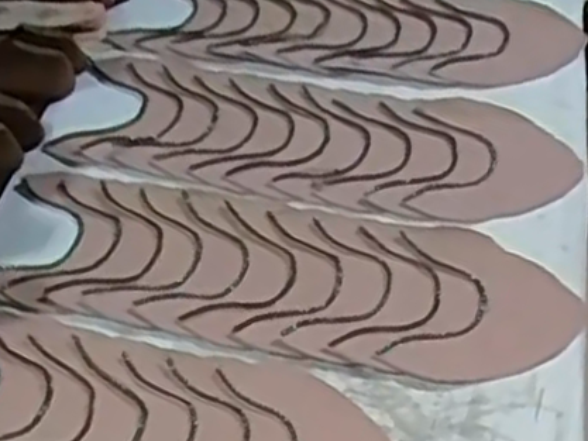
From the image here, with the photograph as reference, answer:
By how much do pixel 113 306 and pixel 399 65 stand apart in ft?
1.374

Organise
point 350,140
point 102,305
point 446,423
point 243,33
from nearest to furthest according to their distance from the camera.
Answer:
point 446,423 → point 102,305 → point 350,140 → point 243,33

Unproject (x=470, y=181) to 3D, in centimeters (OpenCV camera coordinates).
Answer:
(17.1, -3.8, 91.2)

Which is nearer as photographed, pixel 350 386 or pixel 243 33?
pixel 350 386

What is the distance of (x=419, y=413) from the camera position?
2.485ft

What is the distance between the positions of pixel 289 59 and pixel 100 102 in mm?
212

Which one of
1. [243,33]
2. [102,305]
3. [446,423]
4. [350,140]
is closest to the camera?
[446,423]

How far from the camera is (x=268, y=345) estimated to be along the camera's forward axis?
0.808 m

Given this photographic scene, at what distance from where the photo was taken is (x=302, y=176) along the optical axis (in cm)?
94.3

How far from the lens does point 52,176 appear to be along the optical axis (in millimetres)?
967

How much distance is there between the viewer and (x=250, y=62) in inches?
41.70

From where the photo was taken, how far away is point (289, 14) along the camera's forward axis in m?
1.110

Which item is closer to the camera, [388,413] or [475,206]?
[388,413]

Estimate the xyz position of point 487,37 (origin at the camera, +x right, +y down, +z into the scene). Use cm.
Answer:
(22.0, -20.7, 107.7)

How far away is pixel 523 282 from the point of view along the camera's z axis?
83.9 cm

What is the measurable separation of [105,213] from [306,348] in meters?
0.258

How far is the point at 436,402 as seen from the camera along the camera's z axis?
0.763 meters

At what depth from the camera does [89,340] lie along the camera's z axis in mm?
826

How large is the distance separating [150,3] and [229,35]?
5.20 inches

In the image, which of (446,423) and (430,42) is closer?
(446,423)

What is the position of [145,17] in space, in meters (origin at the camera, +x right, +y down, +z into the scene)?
(-0.176, -0.241, 1.152)

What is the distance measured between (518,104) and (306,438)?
450 mm

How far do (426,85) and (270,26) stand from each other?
20.0cm
